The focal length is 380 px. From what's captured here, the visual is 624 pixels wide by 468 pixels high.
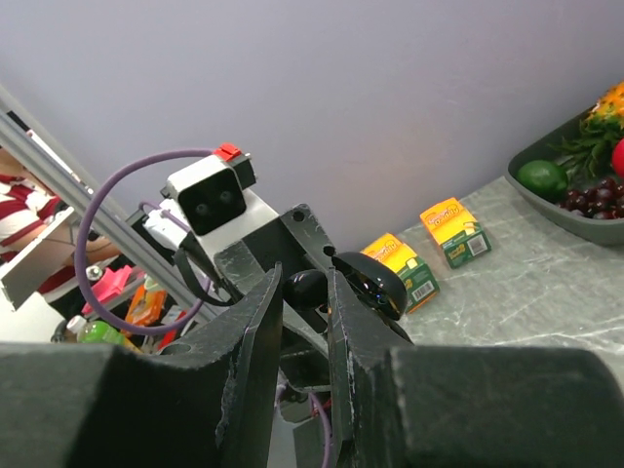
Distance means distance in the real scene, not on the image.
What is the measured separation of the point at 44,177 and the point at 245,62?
1.283ft

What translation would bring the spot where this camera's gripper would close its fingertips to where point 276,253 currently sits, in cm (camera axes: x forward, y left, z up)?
(10.1, 2.2, 0.5)

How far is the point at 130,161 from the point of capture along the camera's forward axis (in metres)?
0.690

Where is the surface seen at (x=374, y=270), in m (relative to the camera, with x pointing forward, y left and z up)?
(0.184, -0.027, -0.019)

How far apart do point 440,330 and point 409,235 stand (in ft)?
0.794

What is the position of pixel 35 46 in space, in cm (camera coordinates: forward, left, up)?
(59.0, 44.1, 28.9)

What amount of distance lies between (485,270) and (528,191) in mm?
140

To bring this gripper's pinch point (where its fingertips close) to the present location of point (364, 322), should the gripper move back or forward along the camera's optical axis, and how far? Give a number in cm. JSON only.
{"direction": "back", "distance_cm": 5.7}

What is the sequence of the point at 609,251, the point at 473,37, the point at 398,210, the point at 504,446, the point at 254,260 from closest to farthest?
the point at 504,446 → the point at 254,260 → the point at 609,251 → the point at 473,37 → the point at 398,210

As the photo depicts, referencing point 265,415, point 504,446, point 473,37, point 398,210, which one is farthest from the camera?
point 398,210

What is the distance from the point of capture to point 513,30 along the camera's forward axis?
0.645 m

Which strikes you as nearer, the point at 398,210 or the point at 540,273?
the point at 540,273

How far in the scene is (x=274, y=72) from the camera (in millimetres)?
638

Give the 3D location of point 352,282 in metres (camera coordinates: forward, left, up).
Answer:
(0.200, -0.017, -0.026)

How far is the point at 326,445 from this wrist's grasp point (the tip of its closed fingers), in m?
0.442

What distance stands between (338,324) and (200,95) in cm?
63.8

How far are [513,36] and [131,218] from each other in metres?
0.680

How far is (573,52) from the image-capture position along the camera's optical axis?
676 millimetres

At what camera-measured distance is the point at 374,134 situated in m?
0.709

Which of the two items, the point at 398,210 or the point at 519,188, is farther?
the point at 398,210

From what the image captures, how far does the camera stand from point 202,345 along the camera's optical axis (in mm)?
78

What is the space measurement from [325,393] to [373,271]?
1.497 ft

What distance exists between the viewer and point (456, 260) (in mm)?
630

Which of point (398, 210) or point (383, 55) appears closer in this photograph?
point (383, 55)

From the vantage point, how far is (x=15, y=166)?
120.8 centimetres

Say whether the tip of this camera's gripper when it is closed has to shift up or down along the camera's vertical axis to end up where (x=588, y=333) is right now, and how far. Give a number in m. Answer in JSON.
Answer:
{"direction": "down", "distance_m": 0.104}

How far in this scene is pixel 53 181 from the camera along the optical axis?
64.7cm
